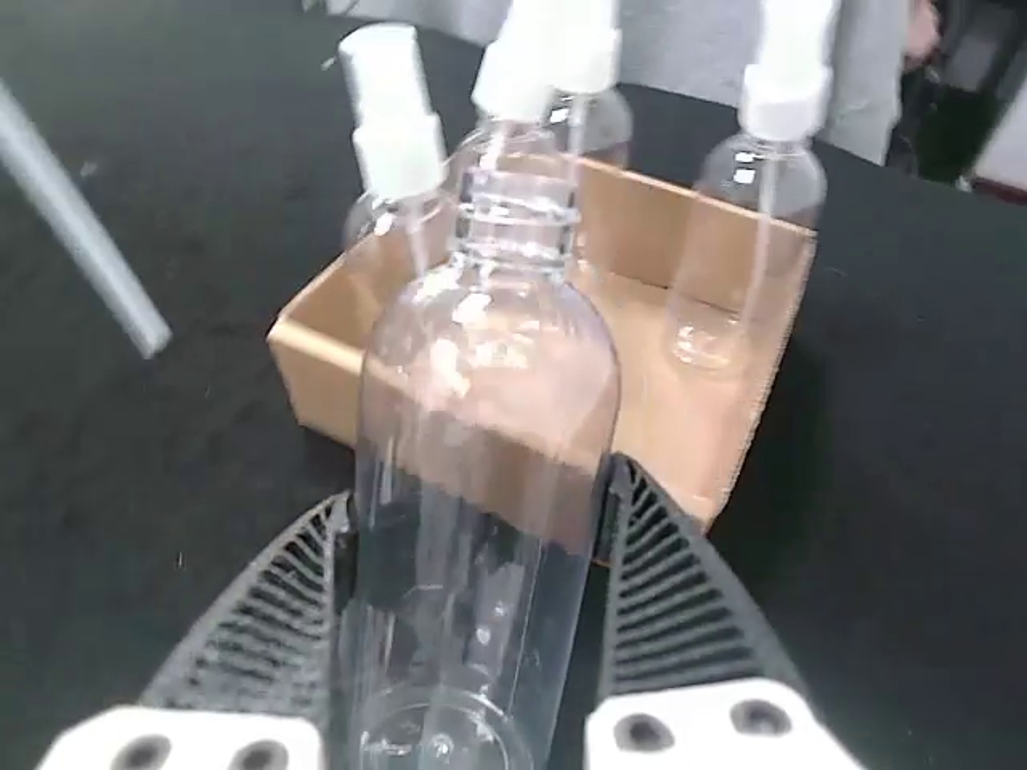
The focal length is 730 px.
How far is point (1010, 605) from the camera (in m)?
0.237
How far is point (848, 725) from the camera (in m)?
0.213
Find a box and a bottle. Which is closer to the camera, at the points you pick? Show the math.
Box: pixel (686, 424), depth ≈ 28.2 cm
Bottle: pixel (764, 172), depth ≈ 24.1 cm
Comparison: 24.1 < 28.2
Closer to the camera: bottle
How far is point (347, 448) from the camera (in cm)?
27.3
